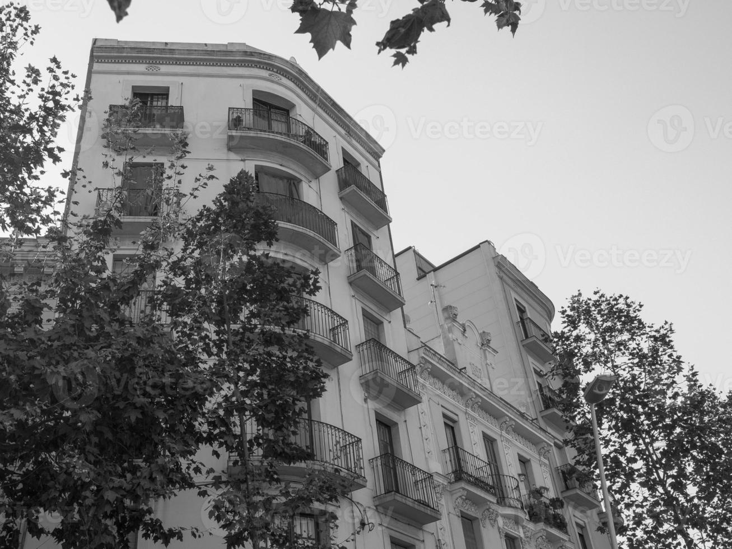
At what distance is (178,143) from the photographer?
1545 cm

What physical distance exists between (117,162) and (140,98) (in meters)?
2.58

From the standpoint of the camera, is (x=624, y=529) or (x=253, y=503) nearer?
(x=253, y=503)

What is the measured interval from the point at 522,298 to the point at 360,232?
458 inches

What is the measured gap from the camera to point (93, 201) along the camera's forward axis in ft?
60.2

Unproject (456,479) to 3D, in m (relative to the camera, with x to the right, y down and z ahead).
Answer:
(2.29, 5.20, 19.78)

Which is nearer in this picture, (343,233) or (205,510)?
(205,510)

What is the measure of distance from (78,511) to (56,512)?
3.38m

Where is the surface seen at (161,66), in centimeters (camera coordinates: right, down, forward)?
(-573, -580, 2175)

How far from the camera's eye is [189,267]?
524 inches

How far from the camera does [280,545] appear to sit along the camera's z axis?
10906mm

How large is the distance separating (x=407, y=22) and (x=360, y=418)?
14.3 m

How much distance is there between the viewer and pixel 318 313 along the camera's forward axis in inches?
730

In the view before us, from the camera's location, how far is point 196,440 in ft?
38.3

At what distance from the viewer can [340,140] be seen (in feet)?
80.1

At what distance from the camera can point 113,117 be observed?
55.4 ft

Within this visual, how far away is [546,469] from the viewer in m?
26.1

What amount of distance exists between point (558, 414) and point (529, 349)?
106 inches

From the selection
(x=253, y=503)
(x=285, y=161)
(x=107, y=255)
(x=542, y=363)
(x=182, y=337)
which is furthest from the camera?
(x=542, y=363)

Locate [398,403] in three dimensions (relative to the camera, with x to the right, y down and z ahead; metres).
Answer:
(0.82, 3.24, 19.59)

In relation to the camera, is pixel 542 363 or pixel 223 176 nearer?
pixel 223 176

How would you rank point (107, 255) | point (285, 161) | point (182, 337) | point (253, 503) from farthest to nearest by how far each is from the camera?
point (285, 161) → point (107, 255) → point (182, 337) → point (253, 503)

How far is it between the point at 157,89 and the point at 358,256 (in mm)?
7171
